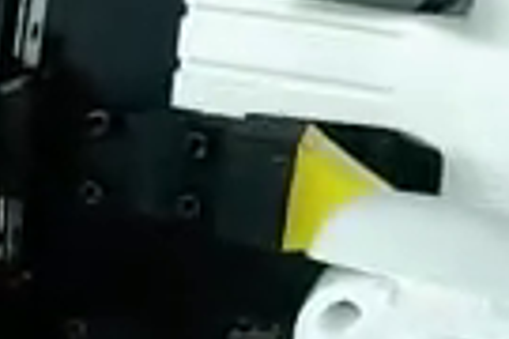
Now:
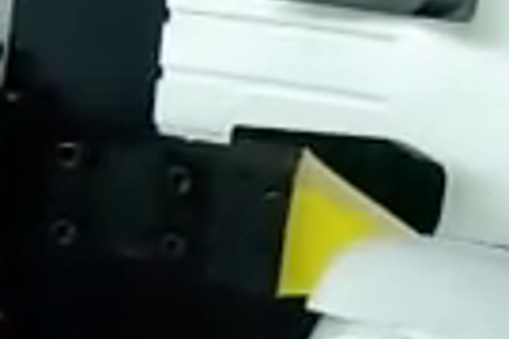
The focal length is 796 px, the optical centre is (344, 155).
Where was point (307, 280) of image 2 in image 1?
[309, 234]
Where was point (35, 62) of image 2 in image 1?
[65, 45]
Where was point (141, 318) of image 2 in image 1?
[158, 273]
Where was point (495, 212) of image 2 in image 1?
[490, 195]
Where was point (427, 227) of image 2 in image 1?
[422, 193]
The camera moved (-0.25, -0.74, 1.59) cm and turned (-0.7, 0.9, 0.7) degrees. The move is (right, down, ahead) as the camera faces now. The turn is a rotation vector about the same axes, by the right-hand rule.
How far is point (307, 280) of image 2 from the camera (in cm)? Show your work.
Match in image 1: (309, 234)
Lens distortion: small
With the camera's turn undone = (309, 234) rotated by (0.7, -0.9, -0.7) degrees = (297, 225)
Shift in y = 225 - 280 = -55 px
Pixels from centre = 225 - 155 = 70 px
Depth = (focal length * move down - pixels from centre * move ahead) / shift = (796 * (-0.74) - 70 * 1.59) / (-55) = (-589.04 - 111.3) / (-55) = -700.34 / (-55) = 12.7 cm
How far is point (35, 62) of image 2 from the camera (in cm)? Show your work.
Match in image 1: (65, 45)
Lens distortion: too large to triangulate
Depth by eye ≈ 28.6 cm
